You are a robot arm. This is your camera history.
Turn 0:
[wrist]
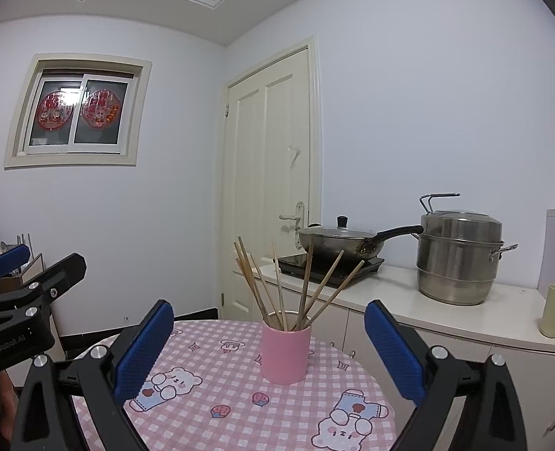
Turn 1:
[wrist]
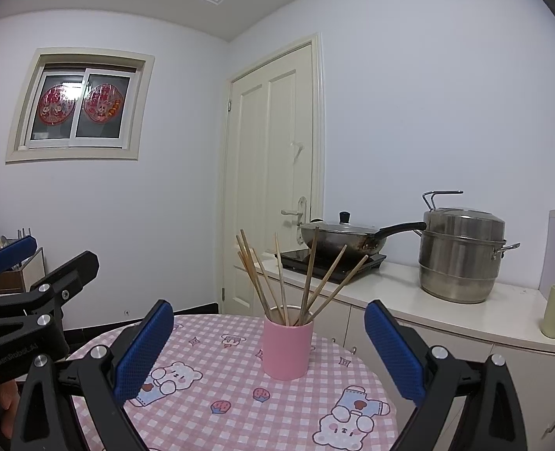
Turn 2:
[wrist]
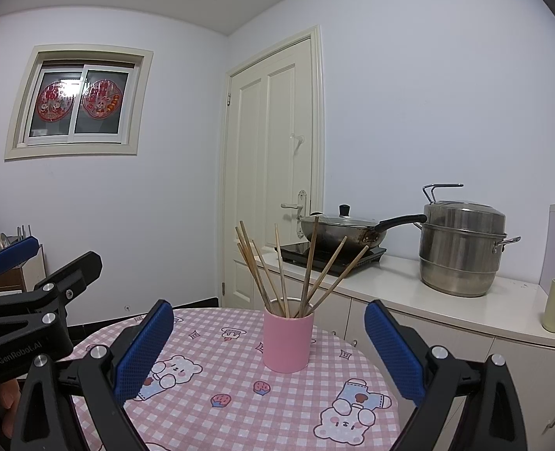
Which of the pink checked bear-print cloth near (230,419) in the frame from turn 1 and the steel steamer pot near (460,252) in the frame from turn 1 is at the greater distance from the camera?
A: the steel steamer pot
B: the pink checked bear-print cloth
A
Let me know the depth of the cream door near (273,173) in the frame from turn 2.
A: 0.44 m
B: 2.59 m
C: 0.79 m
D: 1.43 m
D
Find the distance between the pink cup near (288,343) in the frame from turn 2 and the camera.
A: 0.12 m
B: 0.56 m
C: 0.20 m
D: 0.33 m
D
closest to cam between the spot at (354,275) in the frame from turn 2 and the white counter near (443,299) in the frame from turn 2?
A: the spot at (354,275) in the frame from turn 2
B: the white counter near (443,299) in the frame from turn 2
B
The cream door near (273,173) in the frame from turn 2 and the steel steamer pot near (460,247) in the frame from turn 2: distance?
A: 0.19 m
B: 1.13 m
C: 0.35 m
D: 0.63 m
B
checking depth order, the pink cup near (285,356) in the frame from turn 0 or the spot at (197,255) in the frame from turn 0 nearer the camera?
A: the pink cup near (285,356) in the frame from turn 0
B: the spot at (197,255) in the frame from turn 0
A
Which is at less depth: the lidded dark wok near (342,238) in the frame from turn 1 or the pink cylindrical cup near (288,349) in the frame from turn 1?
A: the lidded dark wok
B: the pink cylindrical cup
B
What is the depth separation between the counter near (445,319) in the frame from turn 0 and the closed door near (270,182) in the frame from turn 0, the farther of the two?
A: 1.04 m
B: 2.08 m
A
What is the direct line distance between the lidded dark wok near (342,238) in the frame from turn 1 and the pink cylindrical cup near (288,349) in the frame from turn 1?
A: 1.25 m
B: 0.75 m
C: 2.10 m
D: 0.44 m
D
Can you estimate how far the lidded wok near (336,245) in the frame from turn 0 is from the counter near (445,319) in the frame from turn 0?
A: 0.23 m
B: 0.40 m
B
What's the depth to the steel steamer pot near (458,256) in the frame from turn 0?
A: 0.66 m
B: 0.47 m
B
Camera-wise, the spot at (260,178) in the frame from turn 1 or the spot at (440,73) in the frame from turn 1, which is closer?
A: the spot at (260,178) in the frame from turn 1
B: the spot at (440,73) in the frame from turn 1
B
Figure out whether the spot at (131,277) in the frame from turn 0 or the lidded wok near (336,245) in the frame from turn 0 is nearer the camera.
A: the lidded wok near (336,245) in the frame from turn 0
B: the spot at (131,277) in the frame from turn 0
A
